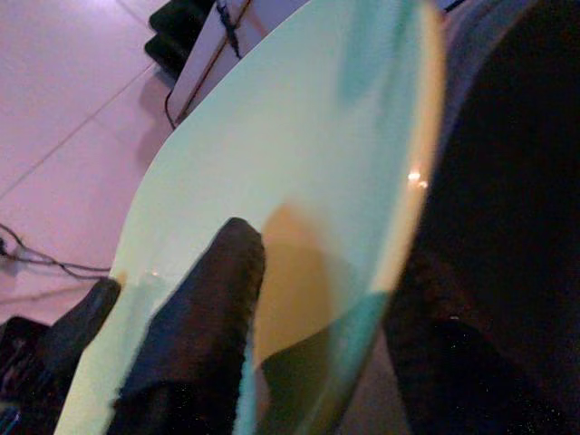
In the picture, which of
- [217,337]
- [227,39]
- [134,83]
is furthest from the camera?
[134,83]

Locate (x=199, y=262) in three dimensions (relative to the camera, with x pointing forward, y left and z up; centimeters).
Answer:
(7.7, 1.9, -1.0)

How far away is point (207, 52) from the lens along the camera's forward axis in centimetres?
62.4

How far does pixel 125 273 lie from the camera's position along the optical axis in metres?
0.232

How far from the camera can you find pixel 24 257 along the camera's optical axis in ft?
2.248

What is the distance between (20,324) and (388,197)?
0.307m

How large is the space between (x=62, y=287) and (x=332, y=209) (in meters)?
0.766

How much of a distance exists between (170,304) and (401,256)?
43 mm

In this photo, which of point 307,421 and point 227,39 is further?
point 227,39

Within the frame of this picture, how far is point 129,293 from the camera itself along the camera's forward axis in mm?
219

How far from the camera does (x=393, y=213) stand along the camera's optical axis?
2.60 inches

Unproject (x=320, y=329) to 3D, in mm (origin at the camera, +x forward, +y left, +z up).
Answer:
(75, -7, -24)

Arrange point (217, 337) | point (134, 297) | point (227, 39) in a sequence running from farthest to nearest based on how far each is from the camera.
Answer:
point (227, 39)
point (134, 297)
point (217, 337)

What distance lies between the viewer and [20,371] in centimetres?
24.7

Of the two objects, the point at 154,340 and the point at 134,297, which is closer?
the point at 154,340

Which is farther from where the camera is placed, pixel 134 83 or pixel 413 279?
pixel 134 83

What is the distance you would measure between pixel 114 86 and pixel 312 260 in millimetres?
870

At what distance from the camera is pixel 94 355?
0.210 meters

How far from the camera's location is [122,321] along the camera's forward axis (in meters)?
0.210

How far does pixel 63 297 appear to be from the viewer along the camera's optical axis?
27.49 inches

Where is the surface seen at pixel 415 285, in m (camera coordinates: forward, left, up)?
(0.069, -0.024, -0.014)

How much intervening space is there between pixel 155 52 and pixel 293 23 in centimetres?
73.0
